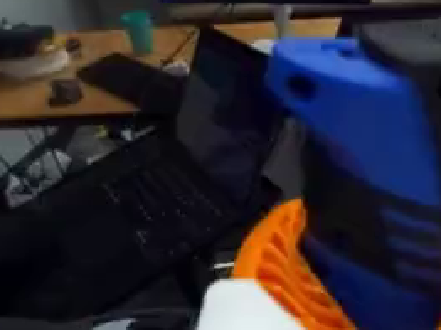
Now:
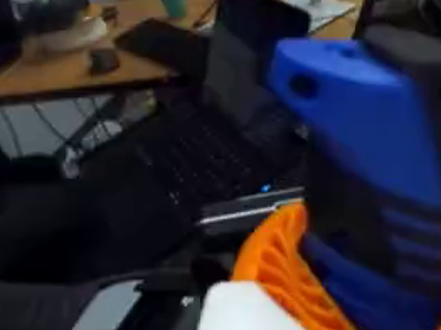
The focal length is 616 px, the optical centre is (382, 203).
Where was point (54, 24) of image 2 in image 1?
[15, 51]
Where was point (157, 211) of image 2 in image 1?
[122, 248]
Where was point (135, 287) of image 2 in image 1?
[129, 325]
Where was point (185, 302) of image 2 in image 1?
out of view
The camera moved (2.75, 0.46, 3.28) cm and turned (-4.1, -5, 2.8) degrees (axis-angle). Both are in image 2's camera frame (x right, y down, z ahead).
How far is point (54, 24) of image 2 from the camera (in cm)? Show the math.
In image 1: (15, 51)
Lens distortion: small
With the camera's turn undone = (15, 51) rotated by (4.1, 5, -2.8) degrees = (71, 28)
Parallax in x = 71 − 54 = 17 px
Pixels from centre = 71 − 382 = -311 px
Depth = (focal length × move right − pixels from centre × move ahead) ÷ parallax = (616 × 2.75 − (-311) × 3.28) ÷ 17 = (1694 − (-1020.08)) ÷ 17 = 2714.08 ÷ 17 = 159.7 cm
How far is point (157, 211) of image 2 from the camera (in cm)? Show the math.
In image 1: (122, 248)
Lens distortion: small
With the camera's turn undone = (122, 248) rotated by (4.1, 5, -2.8) degrees = (185, 214)
Parallax in x = 185 − 157 = 28 px
Pixels from centre = 185 − 382 = -197 px
Depth = (focal length × move right − pixels from centre × move ahead) ÷ parallax = (616 × 2.75 − (-197) × 3.28) ÷ 28 = (1694 − (-646.16)) ÷ 28 = 2340.16 ÷ 28 = 83.6 cm
